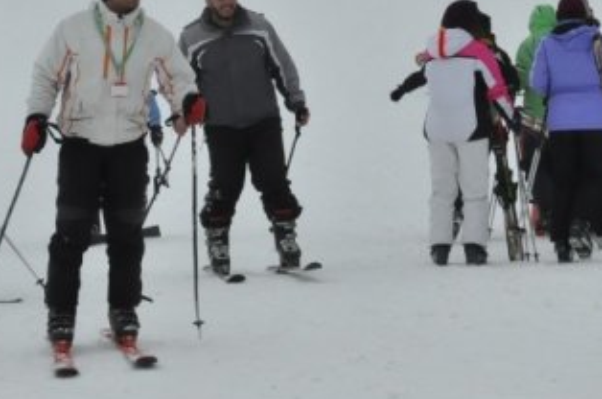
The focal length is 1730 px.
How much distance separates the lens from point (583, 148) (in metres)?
10.9

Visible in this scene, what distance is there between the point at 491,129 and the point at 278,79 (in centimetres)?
149

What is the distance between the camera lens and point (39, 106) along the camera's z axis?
7.61m

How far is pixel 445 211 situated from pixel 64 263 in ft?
12.7

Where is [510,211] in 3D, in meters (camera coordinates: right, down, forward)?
(1.37, 0.08, 11.26)

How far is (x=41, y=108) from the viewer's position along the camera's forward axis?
25.0 feet

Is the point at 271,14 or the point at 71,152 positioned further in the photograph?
the point at 271,14

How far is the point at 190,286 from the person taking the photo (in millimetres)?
10152

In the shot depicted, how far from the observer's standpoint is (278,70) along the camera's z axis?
1040 centimetres

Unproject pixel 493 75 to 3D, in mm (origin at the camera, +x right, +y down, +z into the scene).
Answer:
(1208, -775, 10810)

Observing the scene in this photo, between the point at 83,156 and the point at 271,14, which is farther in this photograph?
the point at 271,14

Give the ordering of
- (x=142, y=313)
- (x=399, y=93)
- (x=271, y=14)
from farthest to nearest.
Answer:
1. (x=271, y=14)
2. (x=399, y=93)
3. (x=142, y=313)

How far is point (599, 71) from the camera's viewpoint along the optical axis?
1092cm

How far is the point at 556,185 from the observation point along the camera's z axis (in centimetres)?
1106

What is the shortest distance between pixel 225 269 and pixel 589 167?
2.41 m

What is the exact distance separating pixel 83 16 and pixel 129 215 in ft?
2.93

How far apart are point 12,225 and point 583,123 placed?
6.23 meters

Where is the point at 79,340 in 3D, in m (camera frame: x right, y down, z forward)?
(-1.03, 0.66, 8.27)

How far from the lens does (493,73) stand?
1081 centimetres

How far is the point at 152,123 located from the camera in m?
13.9

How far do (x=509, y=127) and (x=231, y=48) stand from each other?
6.74 ft

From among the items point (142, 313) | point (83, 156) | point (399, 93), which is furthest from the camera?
point (399, 93)
